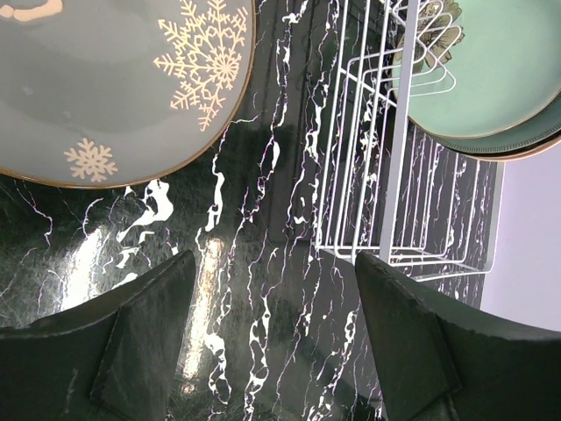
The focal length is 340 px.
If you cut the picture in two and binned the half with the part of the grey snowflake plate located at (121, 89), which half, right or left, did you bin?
Left.
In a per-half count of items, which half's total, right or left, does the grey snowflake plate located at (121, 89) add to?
Left.
